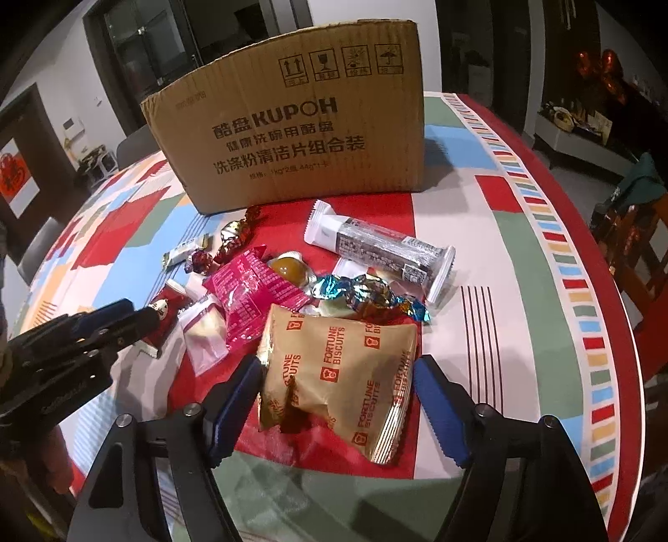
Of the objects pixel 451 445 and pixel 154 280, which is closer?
pixel 451 445

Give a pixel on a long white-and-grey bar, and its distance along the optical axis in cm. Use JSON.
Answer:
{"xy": [376, 250], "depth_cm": 14.8}

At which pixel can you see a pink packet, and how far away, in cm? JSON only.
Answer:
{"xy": [255, 288], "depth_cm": 14.3}

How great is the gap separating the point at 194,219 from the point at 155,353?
16.3 centimetres

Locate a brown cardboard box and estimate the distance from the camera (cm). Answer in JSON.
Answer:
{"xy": [292, 138], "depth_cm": 17.3}

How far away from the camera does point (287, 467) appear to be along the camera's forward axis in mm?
106

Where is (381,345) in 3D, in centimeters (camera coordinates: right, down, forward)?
(1.9, 2.5, 10.7)

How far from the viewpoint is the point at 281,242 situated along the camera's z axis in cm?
20.1

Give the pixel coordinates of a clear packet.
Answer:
(205, 334)

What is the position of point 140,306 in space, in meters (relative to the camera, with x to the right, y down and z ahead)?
(-0.188, 0.019, 0.192)

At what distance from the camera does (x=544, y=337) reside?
11.8cm

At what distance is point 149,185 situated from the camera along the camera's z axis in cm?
39.5

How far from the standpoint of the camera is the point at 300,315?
4.70 inches

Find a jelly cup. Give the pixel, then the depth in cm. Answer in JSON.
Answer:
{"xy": [286, 267], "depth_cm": 16.5}

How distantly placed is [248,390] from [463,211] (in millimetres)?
200

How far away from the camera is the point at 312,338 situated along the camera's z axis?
0.109 m

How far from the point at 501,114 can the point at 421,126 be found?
3.280m

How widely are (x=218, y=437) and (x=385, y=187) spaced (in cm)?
21.2

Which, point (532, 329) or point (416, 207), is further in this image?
point (416, 207)

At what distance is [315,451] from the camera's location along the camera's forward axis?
0.361 ft

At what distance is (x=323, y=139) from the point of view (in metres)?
0.174
